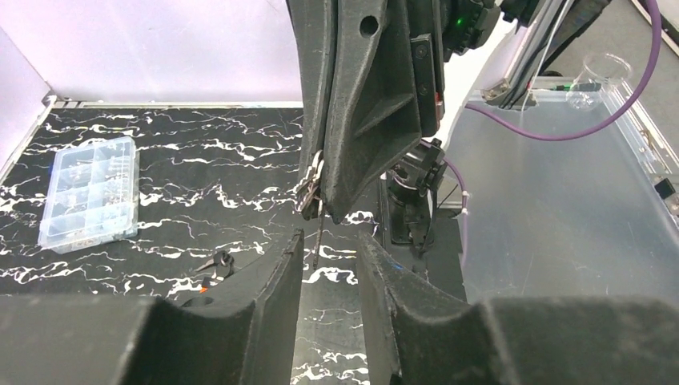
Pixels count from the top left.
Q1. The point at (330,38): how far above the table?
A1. Approx. 43.3 centimeters.

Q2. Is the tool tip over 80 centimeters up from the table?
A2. No.

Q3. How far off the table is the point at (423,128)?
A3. Approx. 38.7 centimeters.

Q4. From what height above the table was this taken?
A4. Approx. 52.0 centimeters.

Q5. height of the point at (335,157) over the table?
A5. Approx. 41.5 centimeters.

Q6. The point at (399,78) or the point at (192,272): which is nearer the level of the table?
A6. The point at (192,272).

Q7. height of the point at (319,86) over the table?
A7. Approx. 42.3 centimeters.

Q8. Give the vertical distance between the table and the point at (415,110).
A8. Approx. 39.8 centimeters.

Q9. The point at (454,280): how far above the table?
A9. Approx. 0.0 centimeters.

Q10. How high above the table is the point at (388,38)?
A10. Approx. 42.6 centimeters.

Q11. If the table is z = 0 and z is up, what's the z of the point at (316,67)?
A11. Approx. 42.6 centimeters.

